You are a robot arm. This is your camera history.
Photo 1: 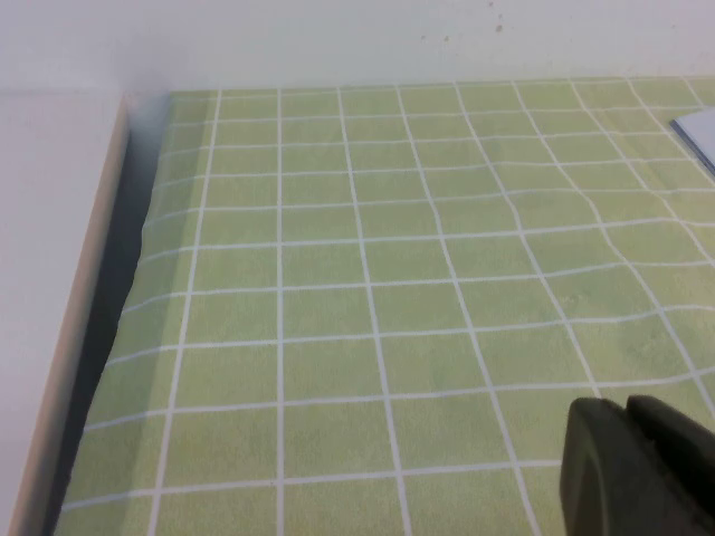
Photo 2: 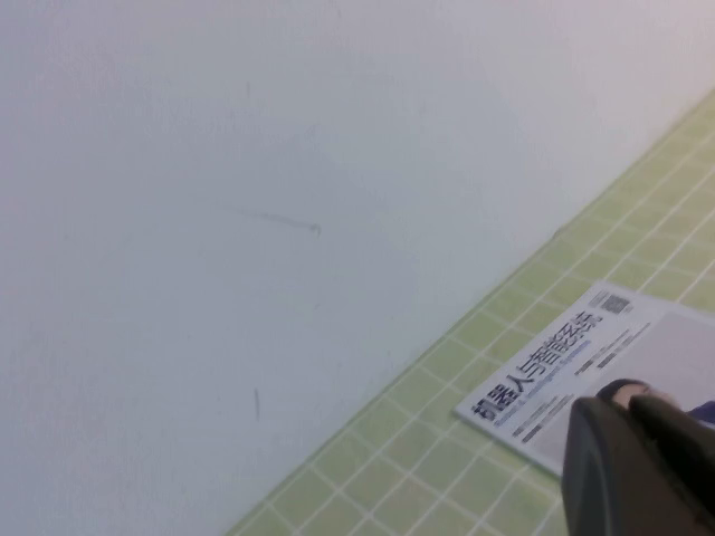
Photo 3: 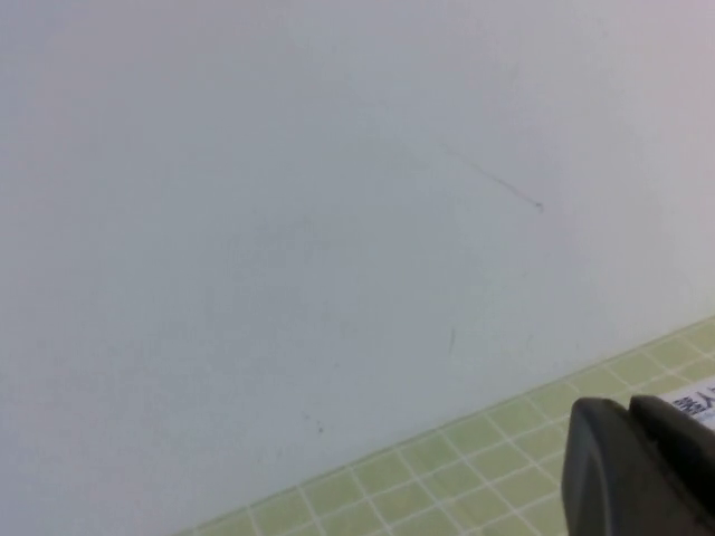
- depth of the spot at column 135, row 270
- 51.5 cm
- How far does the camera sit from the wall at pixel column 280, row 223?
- 54.6 cm
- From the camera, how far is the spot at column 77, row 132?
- 47.0 cm
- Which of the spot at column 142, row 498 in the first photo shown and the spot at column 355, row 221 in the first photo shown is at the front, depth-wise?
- The spot at column 142, row 498 in the first photo shown
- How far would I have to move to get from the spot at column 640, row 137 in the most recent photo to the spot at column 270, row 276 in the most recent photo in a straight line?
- 38.0 cm
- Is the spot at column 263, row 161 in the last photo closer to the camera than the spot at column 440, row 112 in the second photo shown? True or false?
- True
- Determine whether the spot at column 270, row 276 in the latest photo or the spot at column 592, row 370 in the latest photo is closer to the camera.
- The spot at column 270, row 276 in the latest photo
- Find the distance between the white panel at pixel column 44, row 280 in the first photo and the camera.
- 39.2 cm
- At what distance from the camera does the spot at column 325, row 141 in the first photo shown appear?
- 51.9 cm
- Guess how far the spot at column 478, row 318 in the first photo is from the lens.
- 36.6 cm
